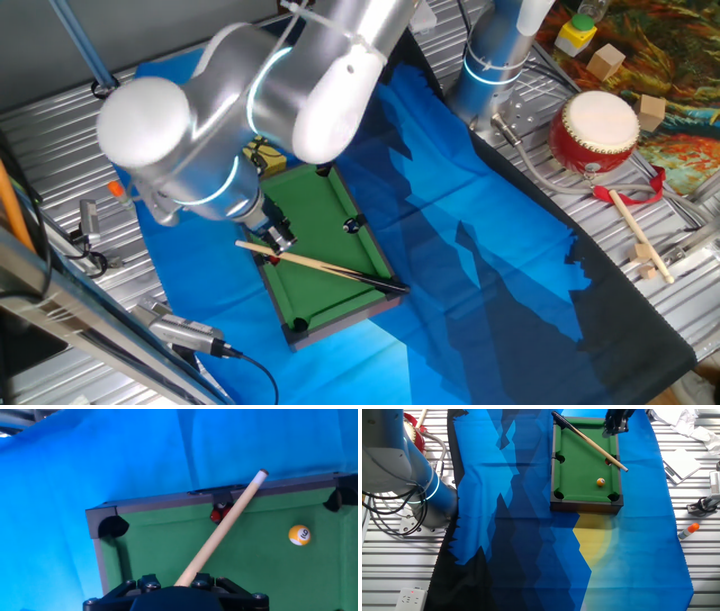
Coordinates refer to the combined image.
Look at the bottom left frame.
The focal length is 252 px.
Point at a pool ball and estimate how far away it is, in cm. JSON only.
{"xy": [300, 535], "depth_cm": 31.3}
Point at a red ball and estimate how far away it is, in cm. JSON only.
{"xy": [217, 514], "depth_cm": 36.0}
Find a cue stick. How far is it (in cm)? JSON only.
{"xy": [220, 530], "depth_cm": 30.8}
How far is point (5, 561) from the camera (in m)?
0.41
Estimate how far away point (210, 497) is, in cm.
31.4
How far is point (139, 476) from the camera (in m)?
0.38
